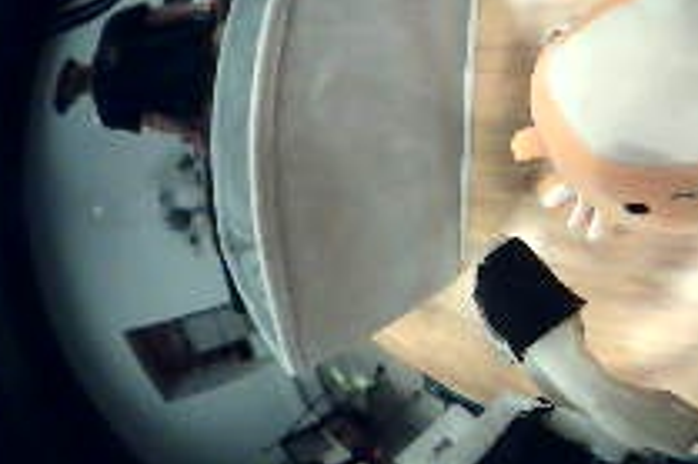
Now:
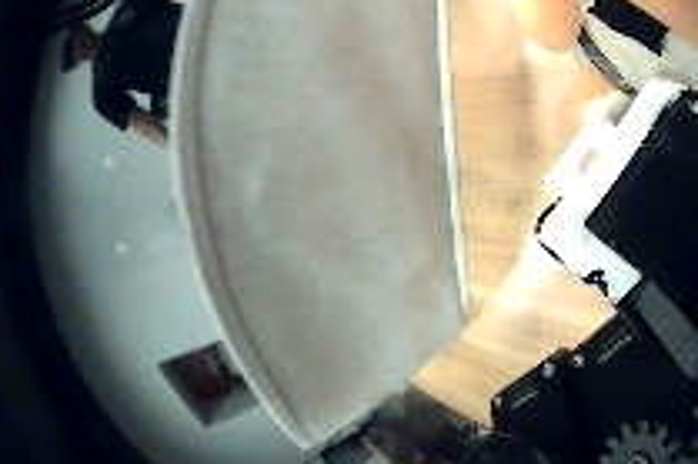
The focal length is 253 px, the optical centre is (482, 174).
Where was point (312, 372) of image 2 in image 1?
[319, 274]
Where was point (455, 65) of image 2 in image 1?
[480, 37]
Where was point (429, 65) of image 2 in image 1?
[459, 32]
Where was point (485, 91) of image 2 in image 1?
[500, 64]
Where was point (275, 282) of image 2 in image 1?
[313, 165]
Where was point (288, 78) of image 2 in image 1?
[364, 4]
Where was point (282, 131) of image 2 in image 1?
[351, 41]
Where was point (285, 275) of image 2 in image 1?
[323, 162]
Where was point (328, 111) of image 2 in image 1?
[386, 40]
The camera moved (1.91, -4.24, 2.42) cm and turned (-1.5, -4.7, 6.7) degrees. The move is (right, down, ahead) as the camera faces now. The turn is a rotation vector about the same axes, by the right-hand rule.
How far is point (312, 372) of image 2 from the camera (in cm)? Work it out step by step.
Same point in image 1: (319, 274)
Lens distortion: too large to triangulate
Depth by eye ≈ 8.6 cm
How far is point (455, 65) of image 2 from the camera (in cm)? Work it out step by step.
Same point in image 1: (480, 37)
Lens distortion: too large to triangulate
Depth by eye ≈ 17.2 cm
